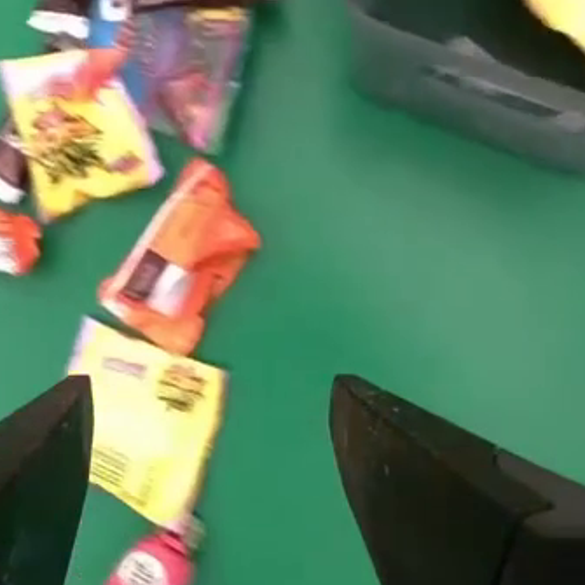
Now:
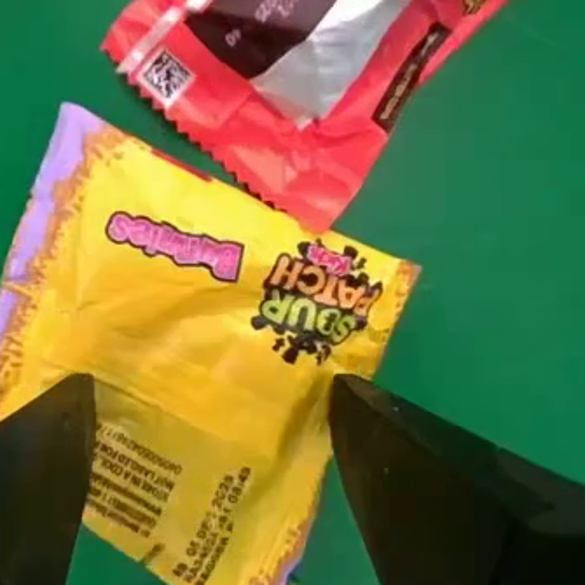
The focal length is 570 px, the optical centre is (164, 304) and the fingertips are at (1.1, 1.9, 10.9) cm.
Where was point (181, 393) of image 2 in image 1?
[129, 427]
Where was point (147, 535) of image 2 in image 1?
[119, 486]
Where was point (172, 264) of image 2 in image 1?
[124, 375]
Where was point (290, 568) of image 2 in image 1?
[187, 507]
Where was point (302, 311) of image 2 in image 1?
[176, 392]
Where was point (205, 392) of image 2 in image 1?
[138, 427]
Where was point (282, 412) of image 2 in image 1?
[171, 435]
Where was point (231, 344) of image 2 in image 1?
[148, 406]
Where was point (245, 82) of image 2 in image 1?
[144, 306]
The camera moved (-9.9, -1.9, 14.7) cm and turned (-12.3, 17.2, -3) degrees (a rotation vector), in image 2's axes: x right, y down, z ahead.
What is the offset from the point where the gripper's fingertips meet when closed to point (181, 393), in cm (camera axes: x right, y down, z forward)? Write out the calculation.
In image 1: (129, 427)
Lens distortion: small
With the camera's turn undone = (129, 427) rotated by (12.3, -17.2, 3) degrees = (-53, 299)
Disparity in x = -53 - 181 = -234 px
Pixels from centre = -53 - 164 = -217 px
Depth = (focal length * move right - pixels from centre * move ahead) / disparity = (570 * (-9.9) - (-217) * 14.7) / (-234) = (-5643 - (-3189.9)) / (-234) = -2453.1 / (-234) = 10.5 cm
Right of the camera = (x - centre x) * depth / focal length = (181 - 164) * 10.5 / 570 = 0.3 cm
Down from the camera = (y - centre y) * depth / focal length = (393 - 304) * 10.5 / 570 = 1.6 cm
Offset = (right, down, depth) - fingertips = (0.3, 1.6, 10.5) - (1.1, 1.9, 10.9) = (-0.8, -0.3, -0.4) cm
Would closing now pinch that exact spot? yes
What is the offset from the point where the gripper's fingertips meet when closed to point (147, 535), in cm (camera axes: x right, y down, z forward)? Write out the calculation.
In image 1: (119, 486)
Lens distortion: small
With the camera's turn undone = (119, 486) rotated by (12.3, -17.2, 3) degrees = (-64, 358)
Disparity in x = -64 - 147 = -211 px
Pixels from centre = -64 - 164 = -228 px
Depth = (focal length * move right - pixels from centre * move ahead) / disparity = (570 * (-9.9) - (-228) * 14.7) / (-211) = (-5643 - (-3351.6)) / (-211) = -2291.4 / (-211) = 10.9 cm
Right of the camera = (x - centre x) * depth / focal length = (147 - 164) * 10.9 / 570 = -0.3 cm
Down from the camera = (y - centre y) * depth / focal length = (535 - 304) * 10.9 / 570 = 4.4 cm
Offset = (right, down, depth) - fingertips = (-0.3, 4.4, 10.9) - (1.1, 1.9, 10.9) = (-1.4, 2.5, 0.0) cm
Would closing now pinch that exact spot? no
